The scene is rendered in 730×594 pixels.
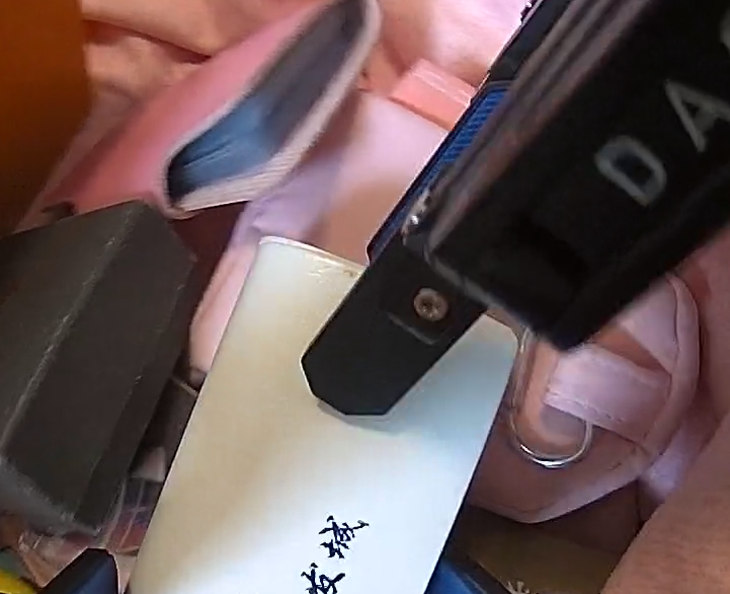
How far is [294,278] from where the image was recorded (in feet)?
0.431

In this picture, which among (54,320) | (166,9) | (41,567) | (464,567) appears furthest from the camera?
(166,9)

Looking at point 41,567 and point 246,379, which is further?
point 41,567

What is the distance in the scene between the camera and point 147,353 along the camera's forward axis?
6.58 inches

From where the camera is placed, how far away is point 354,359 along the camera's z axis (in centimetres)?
12.0

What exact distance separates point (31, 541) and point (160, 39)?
0.183 m

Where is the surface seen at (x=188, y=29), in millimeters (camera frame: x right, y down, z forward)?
(-62, -99, 259)

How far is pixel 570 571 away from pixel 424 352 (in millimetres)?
86

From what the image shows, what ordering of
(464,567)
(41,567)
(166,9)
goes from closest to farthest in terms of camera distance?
(464,567) < (41,567) < (166,9)

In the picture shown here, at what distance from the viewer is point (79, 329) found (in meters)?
0.153

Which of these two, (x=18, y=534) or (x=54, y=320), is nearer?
(x=54, y=320)

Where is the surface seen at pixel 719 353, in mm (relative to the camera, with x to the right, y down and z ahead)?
(87, 12, 170)

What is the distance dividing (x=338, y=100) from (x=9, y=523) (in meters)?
0.141

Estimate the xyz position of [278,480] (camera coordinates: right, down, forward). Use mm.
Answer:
(-15, 32, 128)

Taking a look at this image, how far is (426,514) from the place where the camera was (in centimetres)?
13.1

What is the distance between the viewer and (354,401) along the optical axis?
0.127m

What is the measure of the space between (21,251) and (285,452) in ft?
0.330

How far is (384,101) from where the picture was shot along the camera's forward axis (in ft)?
0.633

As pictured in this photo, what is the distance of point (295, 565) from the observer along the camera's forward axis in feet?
0.413

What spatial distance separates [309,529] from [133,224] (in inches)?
3.34

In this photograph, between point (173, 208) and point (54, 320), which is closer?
point (54, 320)

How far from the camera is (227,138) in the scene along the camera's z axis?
6.77 inches
